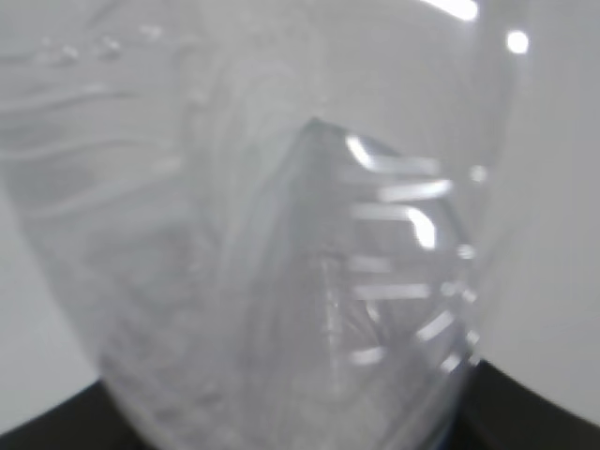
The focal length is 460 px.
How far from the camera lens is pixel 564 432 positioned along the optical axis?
2.37 inches

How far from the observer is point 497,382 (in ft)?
0.25

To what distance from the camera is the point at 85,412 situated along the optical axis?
0.221ft

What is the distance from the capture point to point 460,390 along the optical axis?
0.07 meters

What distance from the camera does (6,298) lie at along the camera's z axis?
11.41 inches

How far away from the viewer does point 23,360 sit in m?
0.28

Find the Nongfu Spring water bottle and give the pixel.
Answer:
[281,254]

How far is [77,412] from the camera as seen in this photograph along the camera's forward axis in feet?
0.22

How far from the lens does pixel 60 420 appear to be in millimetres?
65
